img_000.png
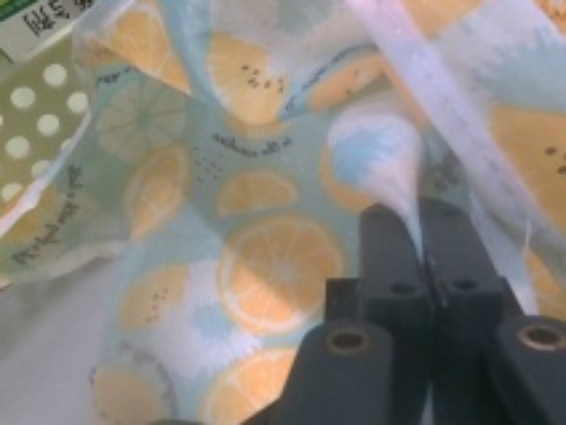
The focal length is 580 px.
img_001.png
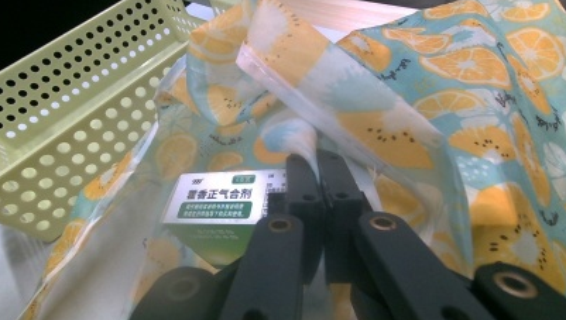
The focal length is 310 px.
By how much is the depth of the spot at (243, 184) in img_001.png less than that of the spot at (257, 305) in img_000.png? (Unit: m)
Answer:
0.102
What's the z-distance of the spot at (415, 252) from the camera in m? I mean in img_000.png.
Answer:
0.092
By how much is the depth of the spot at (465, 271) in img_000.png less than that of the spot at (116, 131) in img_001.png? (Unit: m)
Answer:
0.185
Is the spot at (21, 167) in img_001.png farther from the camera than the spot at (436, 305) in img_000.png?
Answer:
Yes
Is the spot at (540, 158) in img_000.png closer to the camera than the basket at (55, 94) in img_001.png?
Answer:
Yes
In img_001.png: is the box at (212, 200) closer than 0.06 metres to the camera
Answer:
No
